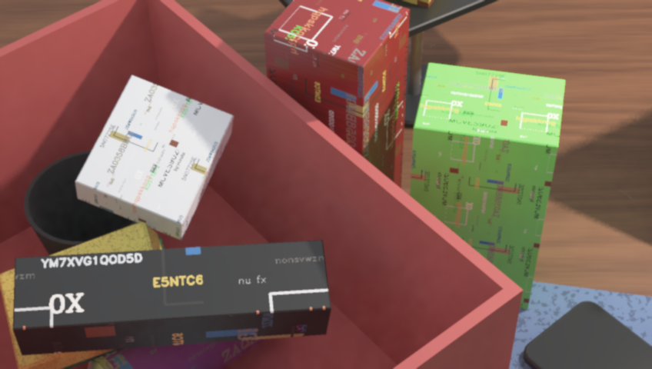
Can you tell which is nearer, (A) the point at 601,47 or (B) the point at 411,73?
(B) the point at 411,73

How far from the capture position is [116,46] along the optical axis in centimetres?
86.0

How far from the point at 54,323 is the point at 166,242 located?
8.68 inches

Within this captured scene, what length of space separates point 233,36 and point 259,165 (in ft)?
0.88

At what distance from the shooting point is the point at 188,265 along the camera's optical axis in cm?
71.0

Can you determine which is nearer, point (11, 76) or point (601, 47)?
point (11, 76)

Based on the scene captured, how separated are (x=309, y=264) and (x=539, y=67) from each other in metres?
0.41

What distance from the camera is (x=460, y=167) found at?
2.490ft

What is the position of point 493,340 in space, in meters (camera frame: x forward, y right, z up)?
(0.664, 0.097, -0.089)

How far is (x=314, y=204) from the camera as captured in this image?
796 millimetres

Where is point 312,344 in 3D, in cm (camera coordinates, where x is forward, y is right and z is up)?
(82.9, -1.0, -11.5)

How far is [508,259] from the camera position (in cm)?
81.5

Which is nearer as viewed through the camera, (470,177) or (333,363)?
(470,177)

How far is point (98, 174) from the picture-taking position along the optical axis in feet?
2.45

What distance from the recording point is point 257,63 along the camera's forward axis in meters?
1.05

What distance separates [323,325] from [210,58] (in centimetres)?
21.5

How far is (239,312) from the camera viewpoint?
69.6 cm
